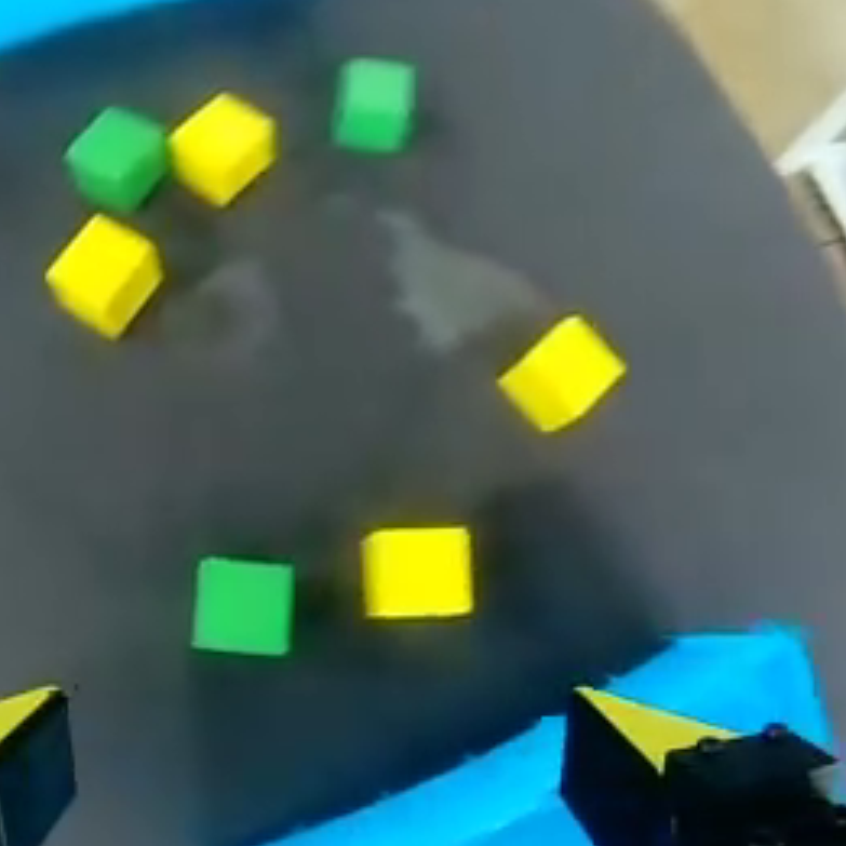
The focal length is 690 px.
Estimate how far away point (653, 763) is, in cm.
7.7
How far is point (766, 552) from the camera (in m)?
0.266
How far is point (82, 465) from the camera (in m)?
0.251
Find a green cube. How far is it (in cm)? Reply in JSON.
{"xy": [244, 598], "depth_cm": 21.6}
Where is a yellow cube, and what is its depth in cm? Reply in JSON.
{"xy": [568, 371], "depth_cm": 24.7}
